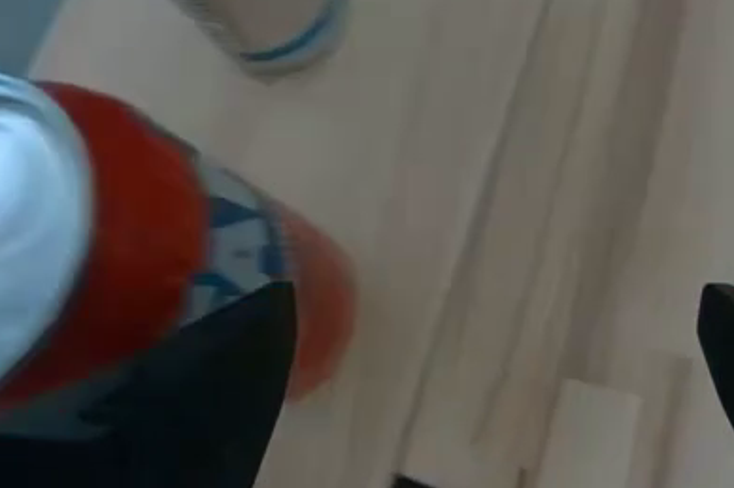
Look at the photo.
Find the depth of the red can at (17, 244).
(a) 6.0 inches
(b) 3.4 inches
b
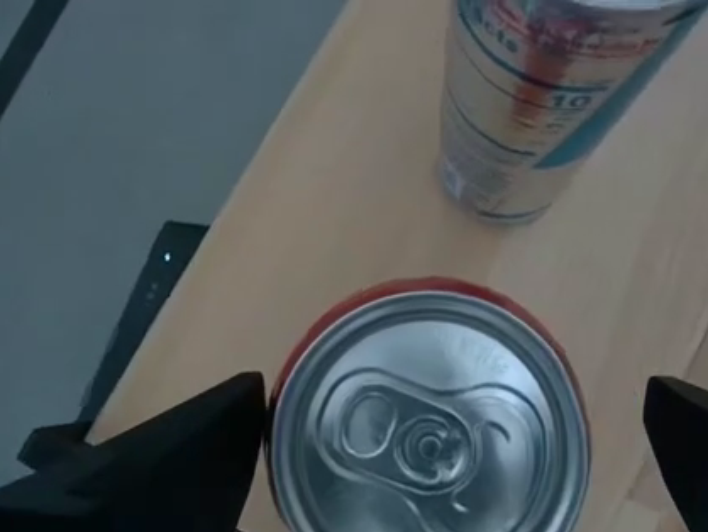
Find the depth of the red can at (425, 449).
(a) 1.1 inches
(b) 3.9 inches
(c) 2.1 inches
(d) 7.4 inches
b
